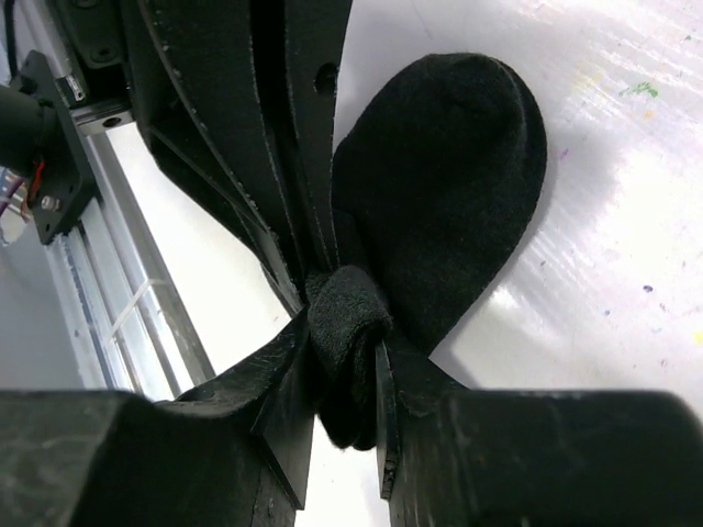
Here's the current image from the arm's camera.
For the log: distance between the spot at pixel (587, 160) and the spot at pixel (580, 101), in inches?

Approximately 0.8 in

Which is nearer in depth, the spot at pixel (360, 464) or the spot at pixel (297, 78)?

The spot at pixel (297, 78)

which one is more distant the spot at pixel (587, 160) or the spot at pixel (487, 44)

The spot at pixel (487, 44)

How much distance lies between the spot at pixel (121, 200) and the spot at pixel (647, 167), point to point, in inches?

Approximately 12.0 in

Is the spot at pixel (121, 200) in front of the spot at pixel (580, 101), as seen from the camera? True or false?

False

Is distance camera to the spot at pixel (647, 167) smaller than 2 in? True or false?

False

